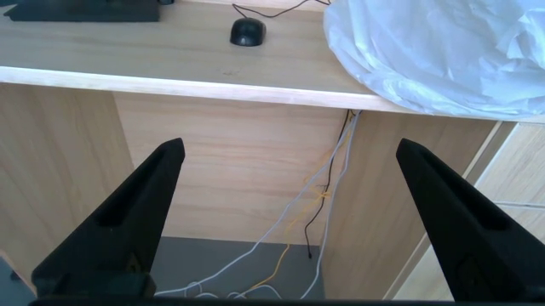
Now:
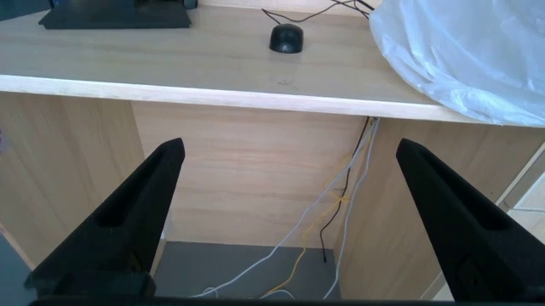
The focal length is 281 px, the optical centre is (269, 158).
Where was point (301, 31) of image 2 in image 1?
[261, 24]
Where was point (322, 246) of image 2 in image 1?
[307, 243]
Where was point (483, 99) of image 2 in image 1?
[413, 89]
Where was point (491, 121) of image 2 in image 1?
[423, 110]
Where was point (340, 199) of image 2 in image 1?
[322, 195]
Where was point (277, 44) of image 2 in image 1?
[236, 37]
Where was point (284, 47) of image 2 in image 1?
[243, 40]
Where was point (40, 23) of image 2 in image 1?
[6, 14]
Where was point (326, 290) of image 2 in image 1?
[309, 285]
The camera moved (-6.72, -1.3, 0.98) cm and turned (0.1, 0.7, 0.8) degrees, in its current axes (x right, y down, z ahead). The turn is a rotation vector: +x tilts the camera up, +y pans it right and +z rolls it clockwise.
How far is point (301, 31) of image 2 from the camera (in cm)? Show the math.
Match in image 1: (261, 24)
Lens distortion: small
Without the rotation = (261, 24) rotated by (-0.1, -0.7, -0.8) degrees = (256, 25)
Disparity in x = 256 − 301 = -45 px
Pixels from centre = 256 − 269 = -13 px
Depth = (focal length × move right − pixels from centre × move ahead) / disparity = (281 × (-6.72) − (-13) × 0.98) / (-45) = (-1888.32 − (-12.74)) / (-45) = -1875.58 / (-45) = 41.7 cm
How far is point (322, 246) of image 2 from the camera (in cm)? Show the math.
Match in image 1: (307, 243)
Lens distortion: small
Without the rotation = (307, 243) rotated by (-0.1, -0.7, -0.8) degrees = (305, 243)
Disparity in x = 305 − 322 = -17 px
Pixels from centre = 305 − 269 = 36 px
Depth = (focal length × move right − pixels from centre × move ahead) / disparity = (281 × (-6.72) − 36 × 0.98) / (-17) = (-1888.32 − 35.28) / (-17) = -1923.6 / (-17) = 113.2 cm
